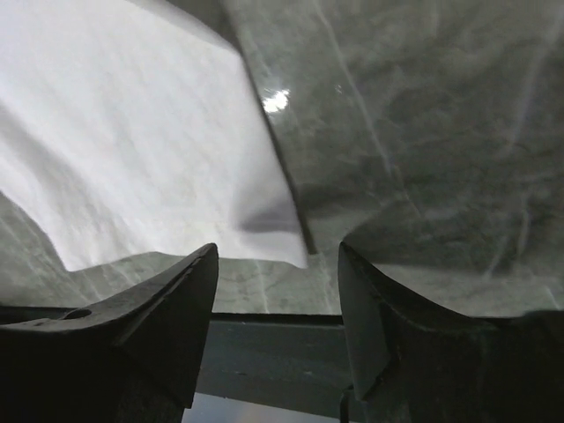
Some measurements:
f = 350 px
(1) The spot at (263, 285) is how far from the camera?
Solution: 189 mm
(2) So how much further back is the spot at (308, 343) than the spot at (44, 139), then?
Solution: 35 mm
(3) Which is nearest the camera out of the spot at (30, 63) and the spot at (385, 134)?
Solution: the spot at (385, 134)
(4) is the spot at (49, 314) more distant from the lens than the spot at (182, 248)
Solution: yes
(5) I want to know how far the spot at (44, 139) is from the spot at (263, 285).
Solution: 134 mm
